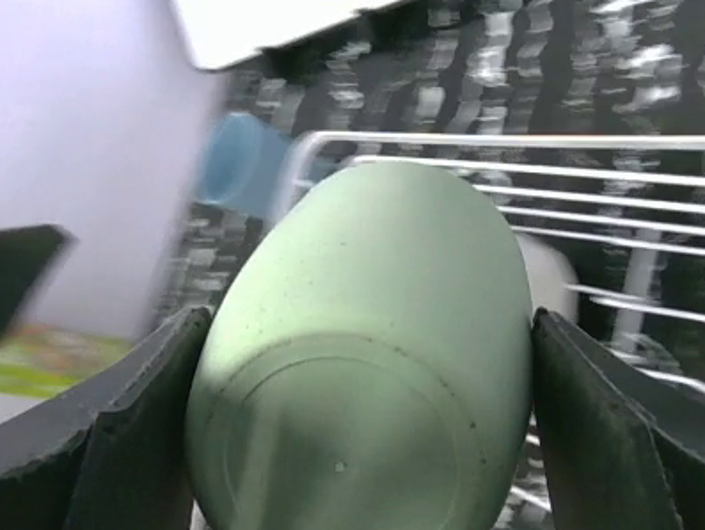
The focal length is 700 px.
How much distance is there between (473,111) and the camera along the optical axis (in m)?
0.521

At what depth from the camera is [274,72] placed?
71.0cm

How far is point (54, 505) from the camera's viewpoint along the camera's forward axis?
0.242 ft

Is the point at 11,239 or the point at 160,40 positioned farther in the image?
the point at 160,40

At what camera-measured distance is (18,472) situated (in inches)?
2.76

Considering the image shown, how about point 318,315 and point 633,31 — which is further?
point 633,31

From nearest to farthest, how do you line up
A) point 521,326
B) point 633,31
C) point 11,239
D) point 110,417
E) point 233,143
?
1. point 110,417
2. point 521,326
3. point 11,239
4. point 633,31
5. point 233,143

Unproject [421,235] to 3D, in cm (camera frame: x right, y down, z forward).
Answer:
(1.3, -0.6, 13.0)

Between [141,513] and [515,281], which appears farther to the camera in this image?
[515,281]

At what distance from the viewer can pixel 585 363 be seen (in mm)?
108

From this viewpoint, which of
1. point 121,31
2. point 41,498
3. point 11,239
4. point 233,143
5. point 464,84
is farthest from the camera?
point 121,31

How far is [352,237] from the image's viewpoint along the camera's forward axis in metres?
0.126

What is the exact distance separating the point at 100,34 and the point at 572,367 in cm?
76.1

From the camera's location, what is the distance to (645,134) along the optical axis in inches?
16.25

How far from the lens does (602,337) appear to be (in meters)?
0.401

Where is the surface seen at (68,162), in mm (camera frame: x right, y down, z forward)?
(-304, -110, 753)

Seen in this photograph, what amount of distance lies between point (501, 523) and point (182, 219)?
52.3 cm

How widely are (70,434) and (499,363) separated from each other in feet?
0.213

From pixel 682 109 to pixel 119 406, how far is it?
0.396 m

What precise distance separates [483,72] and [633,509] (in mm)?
478

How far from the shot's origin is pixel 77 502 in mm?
79

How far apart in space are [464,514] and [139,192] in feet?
2.481

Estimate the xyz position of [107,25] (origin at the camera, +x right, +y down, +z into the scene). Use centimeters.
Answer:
(-26.7, -26.1, 75.8)
